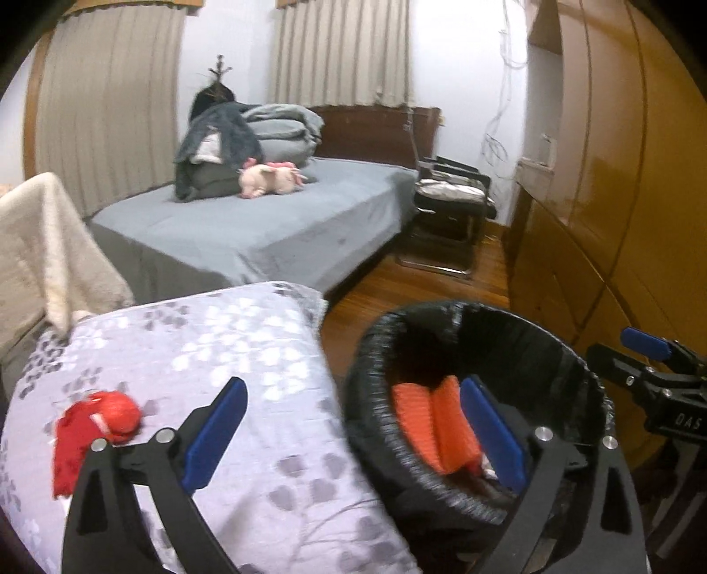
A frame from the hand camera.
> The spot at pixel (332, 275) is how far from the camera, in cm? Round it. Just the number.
106
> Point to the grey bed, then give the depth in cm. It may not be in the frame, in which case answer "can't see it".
(264, 230), 74 cm
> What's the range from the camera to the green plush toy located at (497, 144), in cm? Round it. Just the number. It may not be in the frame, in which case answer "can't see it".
can't see it
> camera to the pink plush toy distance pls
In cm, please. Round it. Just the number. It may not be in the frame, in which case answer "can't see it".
110
